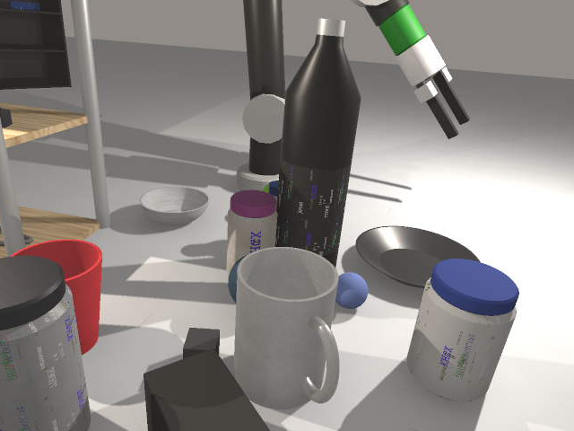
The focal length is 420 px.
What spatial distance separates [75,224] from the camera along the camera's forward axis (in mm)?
620

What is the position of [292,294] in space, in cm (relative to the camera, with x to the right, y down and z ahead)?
(0.6, 7.7, 41.2)

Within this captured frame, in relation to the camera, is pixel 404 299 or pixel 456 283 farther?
pixel 404 299

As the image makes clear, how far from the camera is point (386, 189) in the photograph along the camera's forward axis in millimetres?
901

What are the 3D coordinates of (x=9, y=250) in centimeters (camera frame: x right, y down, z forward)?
(-31.0, 3.9, 46.8)

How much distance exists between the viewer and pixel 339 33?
452 millimetres

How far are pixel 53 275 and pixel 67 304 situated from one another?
22 mm

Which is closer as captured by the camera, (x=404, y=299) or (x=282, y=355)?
(x=282, y=355)

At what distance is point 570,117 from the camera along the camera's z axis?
6.825 feet

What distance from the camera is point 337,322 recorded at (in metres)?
0.477

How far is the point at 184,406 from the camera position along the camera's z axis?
285 millimetres

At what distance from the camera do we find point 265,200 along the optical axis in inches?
19.96

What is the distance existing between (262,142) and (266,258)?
0.418 meters

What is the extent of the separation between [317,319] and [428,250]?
1.220ft

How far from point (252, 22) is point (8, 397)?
0.634 metres

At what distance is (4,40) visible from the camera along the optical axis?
1698mm

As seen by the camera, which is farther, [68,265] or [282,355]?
[68,265]
